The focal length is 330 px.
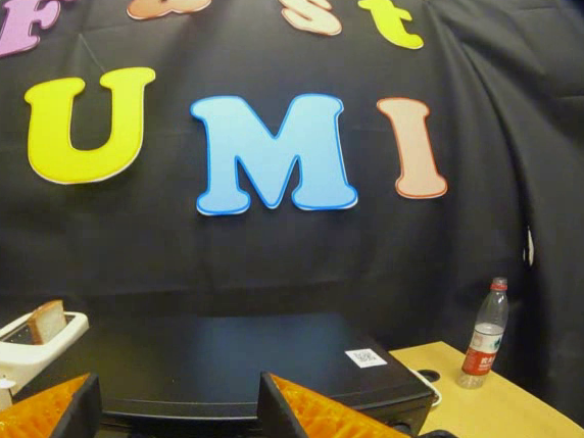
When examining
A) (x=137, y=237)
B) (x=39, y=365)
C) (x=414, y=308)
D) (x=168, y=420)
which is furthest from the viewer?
(x=414, y=308)

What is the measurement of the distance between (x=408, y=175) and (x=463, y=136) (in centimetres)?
27.3

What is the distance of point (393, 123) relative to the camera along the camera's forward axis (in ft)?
2.72

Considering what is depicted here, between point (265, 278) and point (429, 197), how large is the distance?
48.5cm

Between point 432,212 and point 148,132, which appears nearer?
point 148,132

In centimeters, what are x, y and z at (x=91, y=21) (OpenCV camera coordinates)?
(-49.6, -68.1, 67.5)

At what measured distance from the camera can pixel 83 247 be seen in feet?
1.99

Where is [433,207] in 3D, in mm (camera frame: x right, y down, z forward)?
(375, -41, 824)

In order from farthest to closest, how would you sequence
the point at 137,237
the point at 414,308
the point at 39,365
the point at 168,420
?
the point at 414,308
the point at 137,237
the point at 39,365
the point at 168,420

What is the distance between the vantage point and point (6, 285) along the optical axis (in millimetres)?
543

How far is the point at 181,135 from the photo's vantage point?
0.69 metres

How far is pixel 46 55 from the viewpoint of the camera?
0.63 metres

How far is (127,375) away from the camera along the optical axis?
0.686ft

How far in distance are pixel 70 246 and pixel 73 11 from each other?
832 millimetres

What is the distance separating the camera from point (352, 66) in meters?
0.83

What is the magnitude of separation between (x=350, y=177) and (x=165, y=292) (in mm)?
508

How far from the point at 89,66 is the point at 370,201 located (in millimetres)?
788

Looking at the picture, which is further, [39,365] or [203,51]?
[203,51]

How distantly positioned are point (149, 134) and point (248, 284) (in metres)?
0.44

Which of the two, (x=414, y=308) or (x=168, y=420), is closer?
(x=168, y=420)

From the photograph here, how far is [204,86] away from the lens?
2.366ft

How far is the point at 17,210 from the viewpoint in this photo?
1.866ft

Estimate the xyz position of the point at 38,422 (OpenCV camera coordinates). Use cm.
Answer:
(-7.7, 7.7, 6.6)
